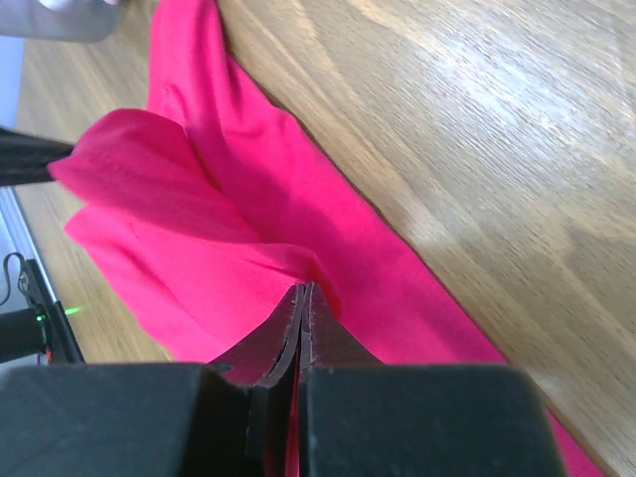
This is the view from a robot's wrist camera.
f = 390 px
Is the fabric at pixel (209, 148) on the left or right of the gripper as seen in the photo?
left
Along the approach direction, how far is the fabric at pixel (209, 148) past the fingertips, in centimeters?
approximately 10.3 cm
